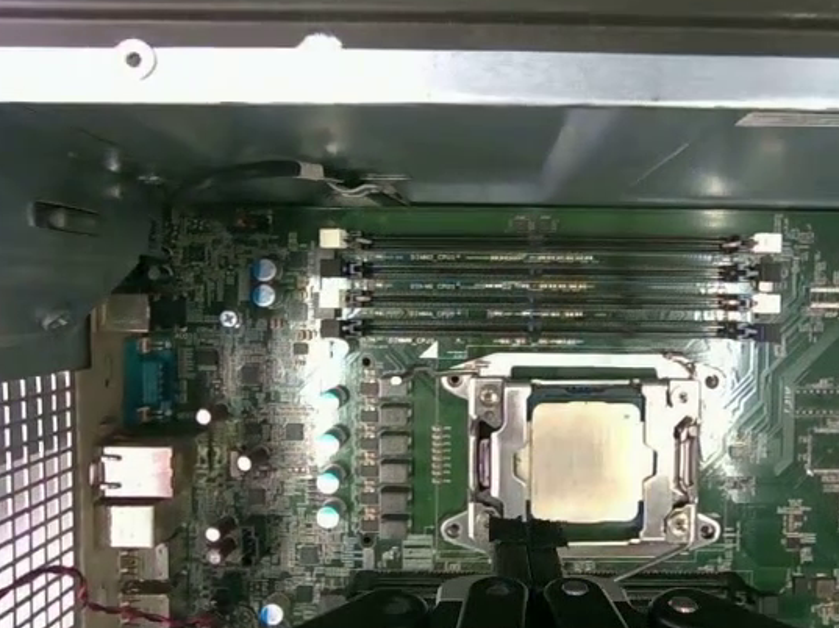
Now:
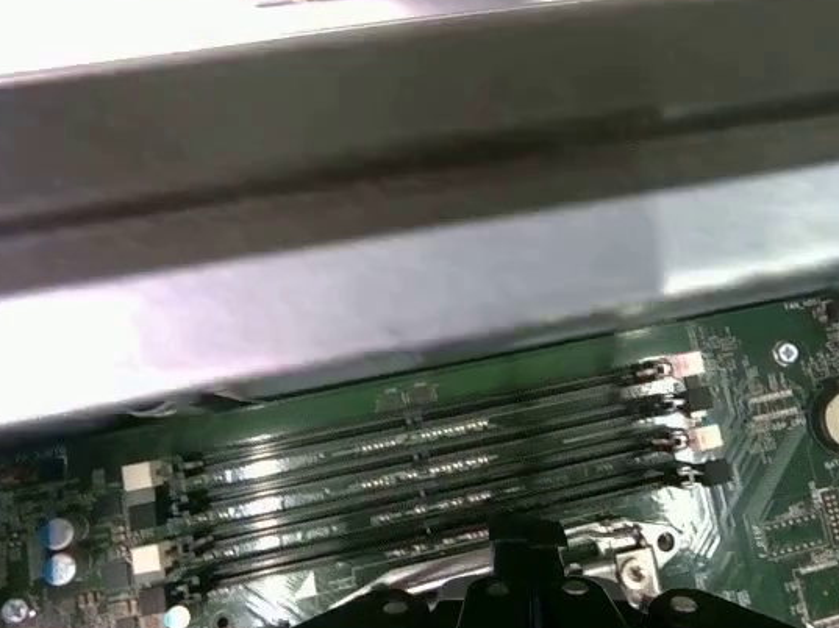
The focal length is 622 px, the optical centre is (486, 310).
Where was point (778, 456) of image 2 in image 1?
[823, 338]
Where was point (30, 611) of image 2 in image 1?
[237, 322]
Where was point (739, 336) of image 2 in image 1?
[818, 234]
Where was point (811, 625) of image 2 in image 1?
[811, 471]
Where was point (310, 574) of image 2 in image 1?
[435, 341]
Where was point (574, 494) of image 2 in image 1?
[649, 327]
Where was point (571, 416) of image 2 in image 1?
[660, 267]
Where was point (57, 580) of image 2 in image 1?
[261, 302]
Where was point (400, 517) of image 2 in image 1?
[510, 316]
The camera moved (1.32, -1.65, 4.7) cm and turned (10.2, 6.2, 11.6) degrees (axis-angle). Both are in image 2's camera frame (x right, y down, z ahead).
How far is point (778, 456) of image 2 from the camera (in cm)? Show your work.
Same point in image 1: (823, 338)
Lens distortion: small
Without the rotation = (823, 338) rotated by (-10.2, -6.2, -11.6) degrees = (754, 386)
Parallax in y = 386 - 456 = -70 px
Pixels from centre = 386 - 310 = 76 px
Depth = (focal length × move down - pixels from centre × move ahead) / parallax = (622 × (-1.65) - 76 × 4.7) / (-70) = (-1026.3 - 357.2) / (-70) = -1383.5 / (-70) = 19.8 cm
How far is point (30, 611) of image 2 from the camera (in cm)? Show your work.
Same point in image 1: (237, 322)
Lens distortion: small
Without the rotation = (237, 322) rotated by (-10.2, -6.2, -11.6) degrees = (167, 499)
Parallax in x = 167 - 30 = 137 px
Pixels from centre = 167 - 486 = -319 px
Depth = (focal length × move right - pixels from centre × move ahead) / parallax = (622 × 1.32 - (-319) × 4.7) / 137 = (821.04 - (-1499.3)) / 137 = 2320.34 / 137 = 16.9 cm
